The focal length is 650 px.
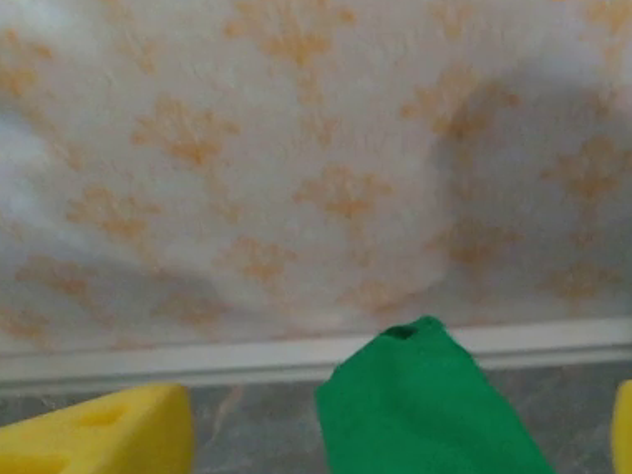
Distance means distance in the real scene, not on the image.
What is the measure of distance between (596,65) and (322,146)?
0.143 metres

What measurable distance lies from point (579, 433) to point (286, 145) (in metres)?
0.273

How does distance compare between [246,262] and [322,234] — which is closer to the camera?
[322,234]

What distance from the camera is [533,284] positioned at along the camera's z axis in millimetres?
445

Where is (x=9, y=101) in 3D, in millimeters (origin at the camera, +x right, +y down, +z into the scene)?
(-150, -68, 334)

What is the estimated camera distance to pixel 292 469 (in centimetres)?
46.2

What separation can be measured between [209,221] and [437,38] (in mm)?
193

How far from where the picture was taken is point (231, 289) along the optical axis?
47.6cm

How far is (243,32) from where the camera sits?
0.284 metres

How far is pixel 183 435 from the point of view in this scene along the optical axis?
0.318 ft

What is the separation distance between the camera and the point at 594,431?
422 millimetres

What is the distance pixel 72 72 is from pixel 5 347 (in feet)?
1.127

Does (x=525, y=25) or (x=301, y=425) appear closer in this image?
(x=525, y=25)

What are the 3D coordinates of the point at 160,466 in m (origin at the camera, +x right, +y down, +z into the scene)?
(-0.020, 0.029, 0.089)

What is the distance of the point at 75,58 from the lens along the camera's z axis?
1.003ft

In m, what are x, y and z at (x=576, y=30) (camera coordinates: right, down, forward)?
(0.114, -0.090, 0.265)

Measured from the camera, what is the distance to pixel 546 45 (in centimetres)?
27.3

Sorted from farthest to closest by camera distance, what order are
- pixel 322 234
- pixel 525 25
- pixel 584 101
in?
pixel 322 234 → pixel 584 101 → pixel 525 25

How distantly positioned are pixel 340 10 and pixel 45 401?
1.345ft

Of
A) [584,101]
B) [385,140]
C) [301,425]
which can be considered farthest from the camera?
[301,425]

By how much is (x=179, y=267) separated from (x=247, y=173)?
11.8 centimetres

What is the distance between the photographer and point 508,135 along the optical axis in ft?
1.062

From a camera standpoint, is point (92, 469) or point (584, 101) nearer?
point (92, 469)
